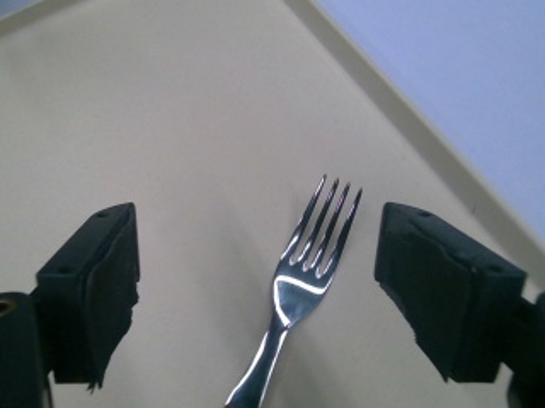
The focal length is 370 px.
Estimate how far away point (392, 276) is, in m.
0.09
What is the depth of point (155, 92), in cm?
22.0
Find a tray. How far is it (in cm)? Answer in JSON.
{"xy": [183, 106], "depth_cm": 21.4}
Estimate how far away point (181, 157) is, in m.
0.20
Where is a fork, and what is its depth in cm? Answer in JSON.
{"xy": [304, 276], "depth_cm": 16.9}
